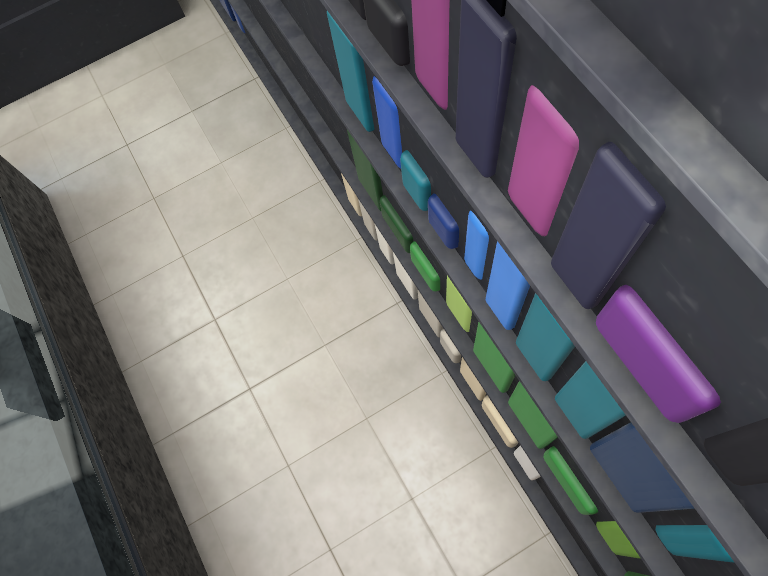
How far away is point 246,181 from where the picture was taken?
10.872 ft

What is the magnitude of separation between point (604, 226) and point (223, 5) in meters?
2.868

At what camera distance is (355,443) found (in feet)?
9.109

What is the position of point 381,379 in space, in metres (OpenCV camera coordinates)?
(-0.012, 0.421, 2.870)

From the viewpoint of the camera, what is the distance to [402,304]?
2993mm

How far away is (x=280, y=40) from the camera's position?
2.261 meters

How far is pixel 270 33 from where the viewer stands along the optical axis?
2.378m

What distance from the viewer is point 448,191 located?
135.3 cm

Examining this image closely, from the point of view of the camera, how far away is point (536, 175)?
0.890 m

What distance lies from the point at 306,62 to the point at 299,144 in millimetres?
1586

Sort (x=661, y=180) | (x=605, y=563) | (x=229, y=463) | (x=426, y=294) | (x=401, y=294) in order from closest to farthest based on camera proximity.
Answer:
(x=661, y=180) → (x=605, y=563) → (x=426, y=294) → (x=401, y=294) → (x=229, y=463)

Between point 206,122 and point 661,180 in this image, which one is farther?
point 206,122

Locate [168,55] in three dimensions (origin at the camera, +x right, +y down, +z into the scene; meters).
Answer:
(-1.269, -1.370, 3.670)

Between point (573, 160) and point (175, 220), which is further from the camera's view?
point (175, 220)

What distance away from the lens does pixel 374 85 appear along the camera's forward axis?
141.2cm

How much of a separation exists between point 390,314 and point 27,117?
2.441 meters

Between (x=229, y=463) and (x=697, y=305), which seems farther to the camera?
(x=229, y=463)

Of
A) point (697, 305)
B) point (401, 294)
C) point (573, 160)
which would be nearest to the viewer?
point (697, 305)

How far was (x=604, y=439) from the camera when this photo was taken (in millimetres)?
1216

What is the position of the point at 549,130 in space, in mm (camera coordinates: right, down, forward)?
(209, -199, 787)

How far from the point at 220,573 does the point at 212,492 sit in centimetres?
33.2

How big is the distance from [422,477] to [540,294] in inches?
73.88

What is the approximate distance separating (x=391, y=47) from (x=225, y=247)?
223.2 centimetres
